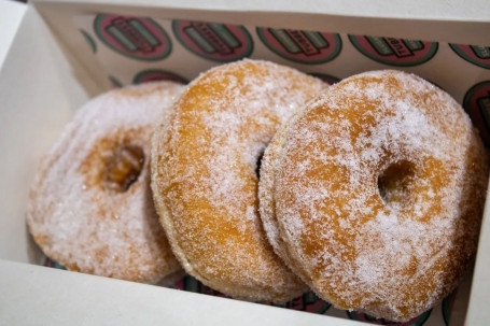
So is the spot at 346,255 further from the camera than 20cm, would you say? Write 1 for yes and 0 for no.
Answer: 1
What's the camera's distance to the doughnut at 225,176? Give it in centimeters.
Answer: About 30.9cm.
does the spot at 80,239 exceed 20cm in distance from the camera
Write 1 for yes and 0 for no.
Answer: 1
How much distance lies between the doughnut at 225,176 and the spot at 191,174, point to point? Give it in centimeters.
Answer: Approximately 1.4cm.
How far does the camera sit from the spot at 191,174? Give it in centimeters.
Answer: Looks like 30.7cm.
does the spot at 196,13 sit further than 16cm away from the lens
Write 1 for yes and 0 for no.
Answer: 1
